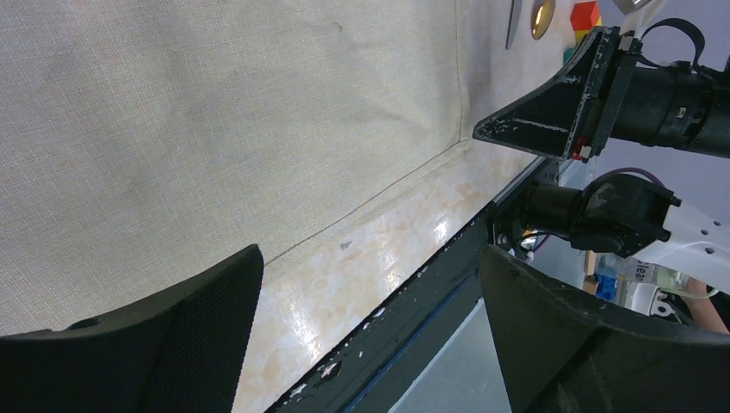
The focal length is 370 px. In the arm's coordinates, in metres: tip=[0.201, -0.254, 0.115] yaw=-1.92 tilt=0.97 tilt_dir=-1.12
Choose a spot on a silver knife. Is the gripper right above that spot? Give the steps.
Silver knife: pixel (513, 26)
Where the gripper would land: (247, 209)
Error right in the picture ≈ 0.309 m
Error up in the picture ≈ 0.148 m
Picture right, in the arm's axes = (cos(yaw), sin(yaw)) = (cos(-1.92), sin(-1.92)) = (-0.342, -0.940)
Picture up, in the arm's axes = (-sin(yaw), cos(yaw)) = (0.940, -0.342)
Move = error right × picture right + error up × picture up = 0.309 × (-0.342, -0.940) + 0.148 × (0.940, -0.342) = (0.033, -0.341) m
Goal = tip + move = (0.201, -0.254) + (0.033, -0.341) = (0.234, -0.595) m
Distance to move = √(0.033² + (-0.341)²) = 0.343 m
Lined up (within 0.02 m)? 0.343 ≥ 0.02, so no
